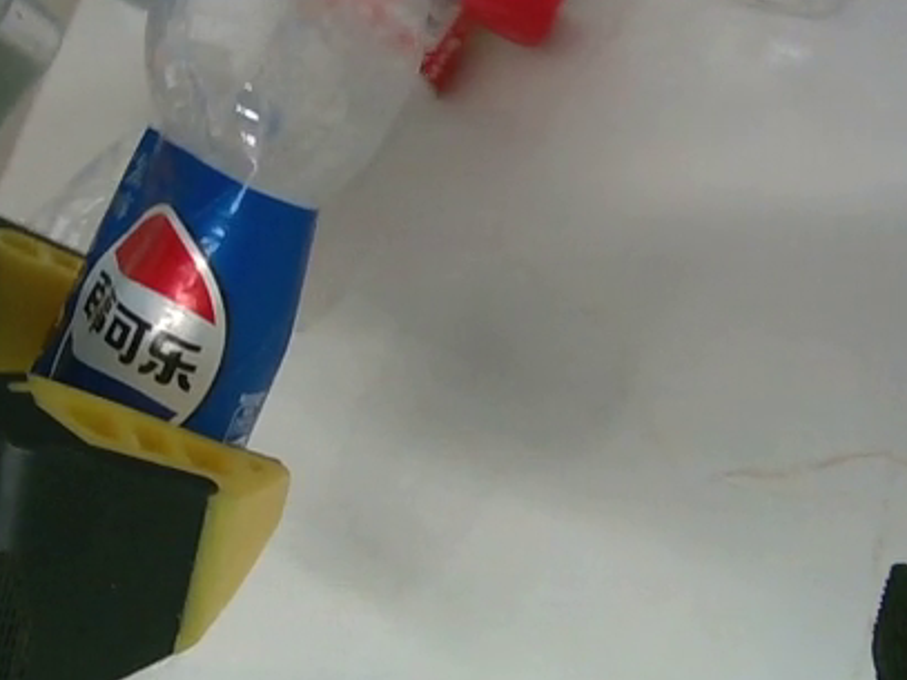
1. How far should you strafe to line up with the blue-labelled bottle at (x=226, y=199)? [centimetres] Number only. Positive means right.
-4.6
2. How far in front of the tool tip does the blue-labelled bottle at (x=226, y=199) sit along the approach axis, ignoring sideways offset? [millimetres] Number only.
99
